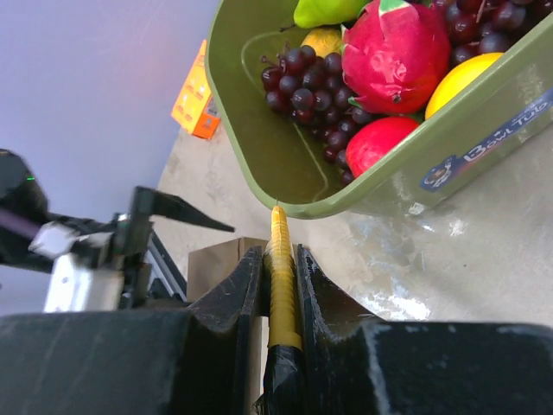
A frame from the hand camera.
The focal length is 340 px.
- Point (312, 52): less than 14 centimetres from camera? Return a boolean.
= False
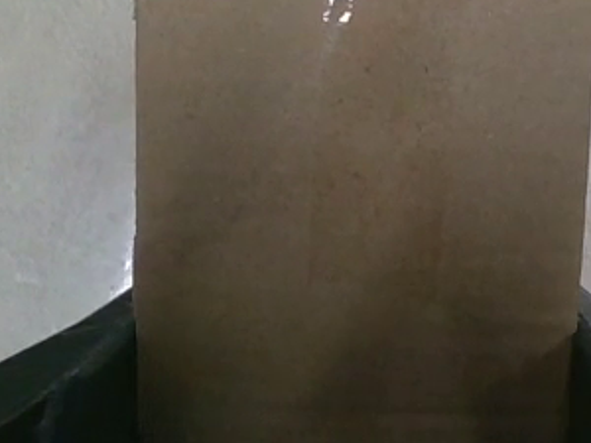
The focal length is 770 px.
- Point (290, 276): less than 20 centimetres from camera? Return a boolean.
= True
